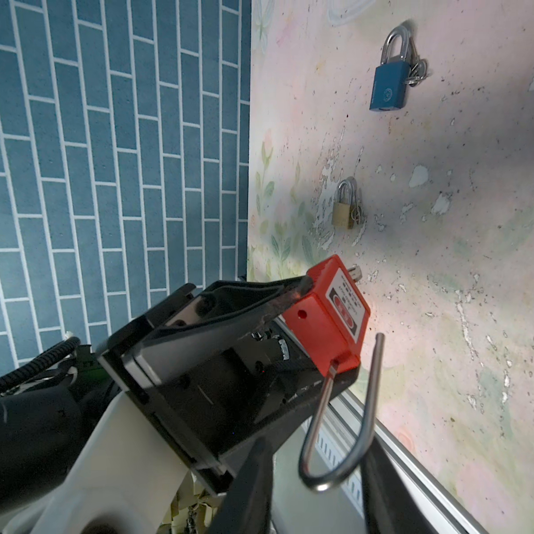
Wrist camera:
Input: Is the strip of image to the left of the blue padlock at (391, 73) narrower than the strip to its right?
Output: No
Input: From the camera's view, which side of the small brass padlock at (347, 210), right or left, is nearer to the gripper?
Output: Left
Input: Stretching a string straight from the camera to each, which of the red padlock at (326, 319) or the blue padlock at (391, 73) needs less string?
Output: The red padlock
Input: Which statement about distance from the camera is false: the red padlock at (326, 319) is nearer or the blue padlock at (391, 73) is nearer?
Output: The blue padlock is nearer
